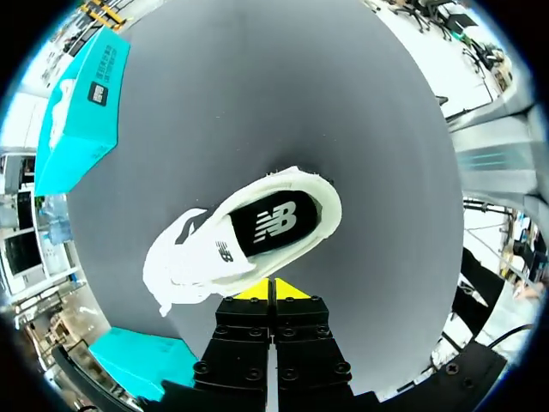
Input: The spot at (361,228) — depth, in cm? Roughly is fine. Digits only.
Output: 24
Input: What's the range from the camera to the spot at (296,201), in cm? Roughly is fine. Digits only.
Output: 20
Input: Let me know the depth of the spot at (236,63). Measure in cm. Roughly is fine. Digits only.
Output: 22
Input: Please tell me the depth of the spot at (364,198) as seen from the camera. Measure in cm. Roughly is fine. Digits only.
Output: 24
Input: Estimate depth: the spot at (165,99). Measure in cm. Roughly is fine. Digits only.
Output: 23
Input: How far away from the viewer does the spot at (394,273) sit, in cm? Roughly is fine. Digits only.
Output: 25
